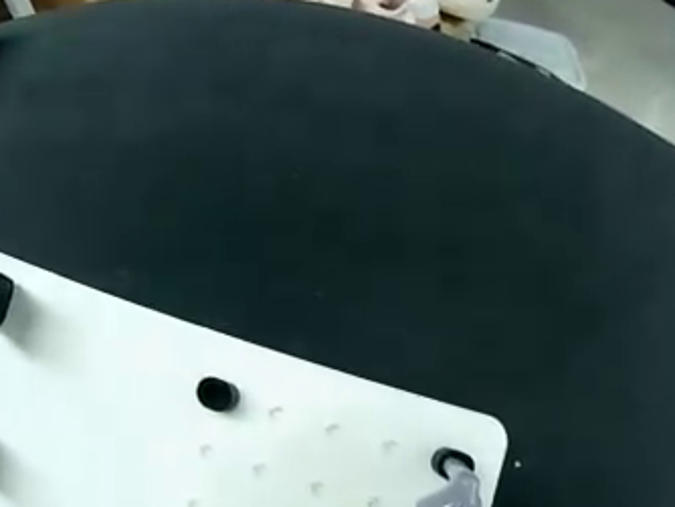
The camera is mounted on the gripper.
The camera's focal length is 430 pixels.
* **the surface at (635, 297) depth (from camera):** 15.7 centimetres
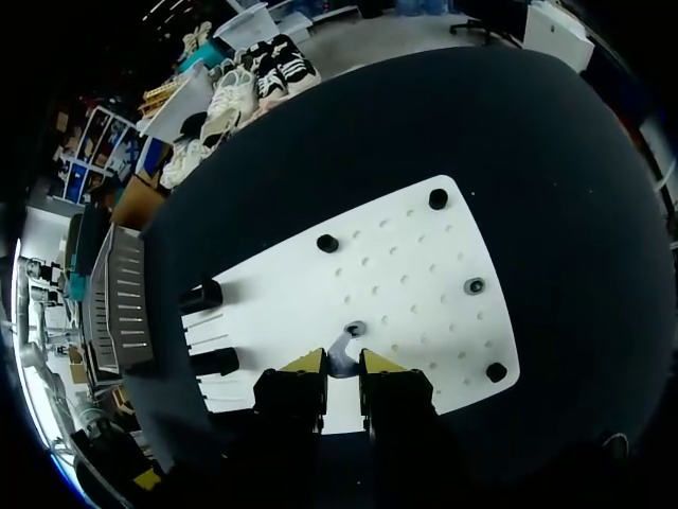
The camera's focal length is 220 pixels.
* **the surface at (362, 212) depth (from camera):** 15.4 centimetres
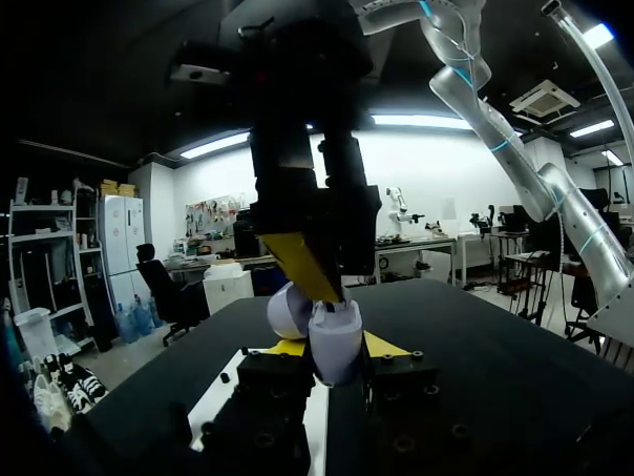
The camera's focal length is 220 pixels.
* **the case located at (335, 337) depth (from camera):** 9.2 centimetres
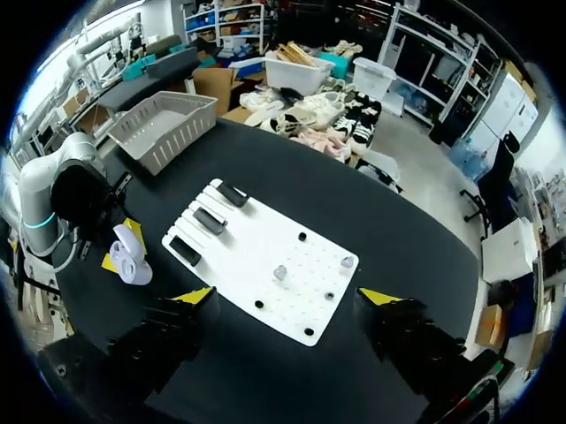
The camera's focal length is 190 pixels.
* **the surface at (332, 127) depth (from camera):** 76.1 centimetres
